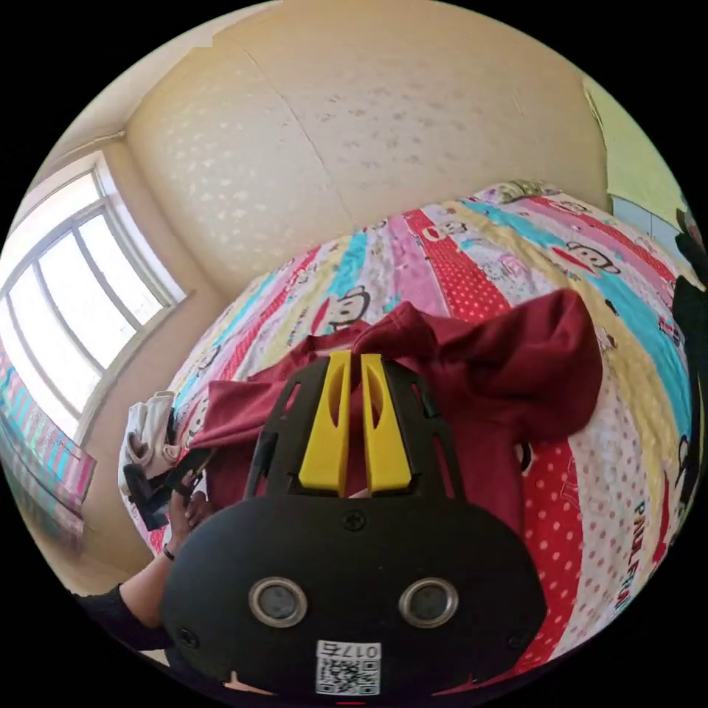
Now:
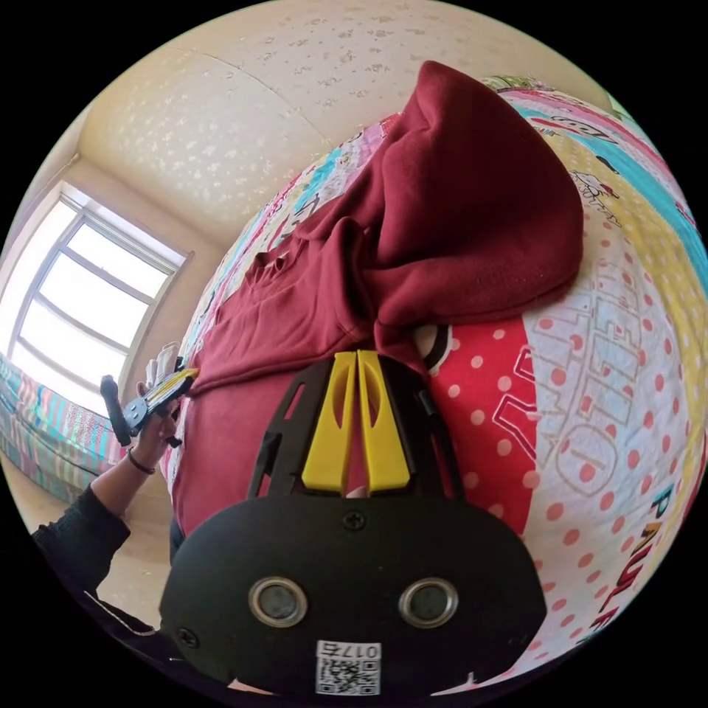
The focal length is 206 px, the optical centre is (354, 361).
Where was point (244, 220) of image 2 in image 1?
[252, 275]
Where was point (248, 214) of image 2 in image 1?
[257, 271]
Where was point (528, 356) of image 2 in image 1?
[574, 466]
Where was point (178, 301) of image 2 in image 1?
[170, 339]
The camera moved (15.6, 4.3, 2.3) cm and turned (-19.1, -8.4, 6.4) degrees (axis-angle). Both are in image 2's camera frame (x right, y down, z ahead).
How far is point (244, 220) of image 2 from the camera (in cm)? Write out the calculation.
Match in image 1: (252, 275)
Lens distortion: too large to triangulate
Depth: about 128.2 cm
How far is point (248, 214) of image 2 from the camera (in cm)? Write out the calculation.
Match in image 1: (257, 271)
Lens distortion: too large to triangulate
Depth: about 123.4 cm
